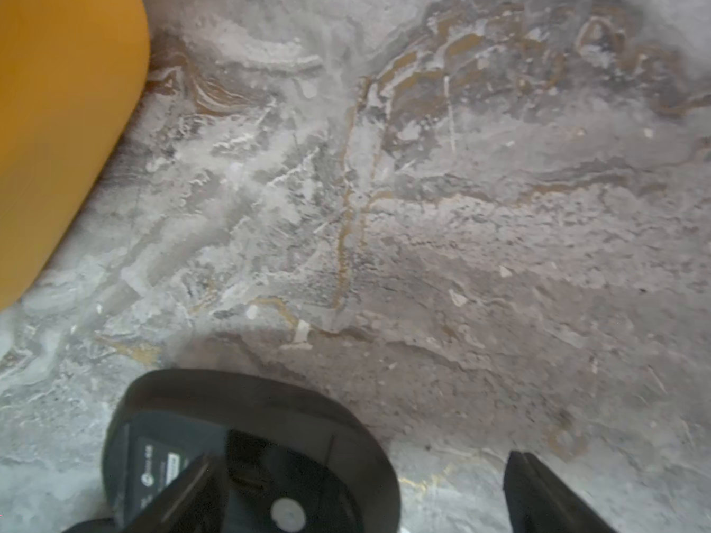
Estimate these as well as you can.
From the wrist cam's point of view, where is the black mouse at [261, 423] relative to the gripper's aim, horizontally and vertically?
Left 3cm and up 1cm.
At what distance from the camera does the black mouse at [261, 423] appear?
10cm.
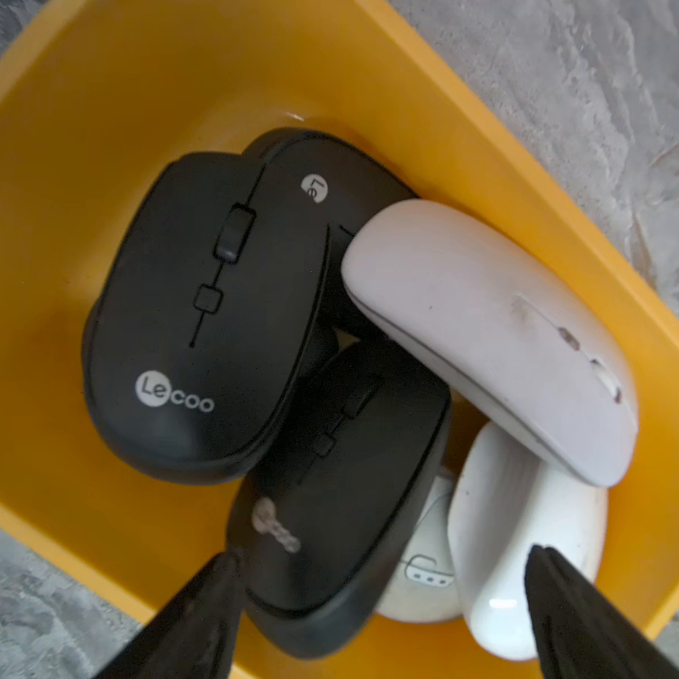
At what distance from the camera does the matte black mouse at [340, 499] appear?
11cm.
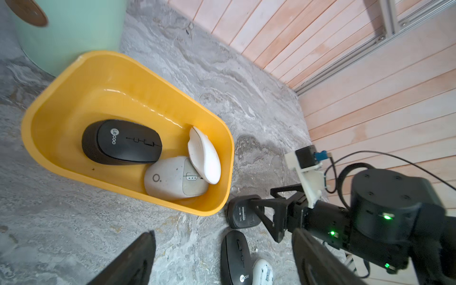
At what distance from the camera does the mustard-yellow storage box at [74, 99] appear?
20cm.
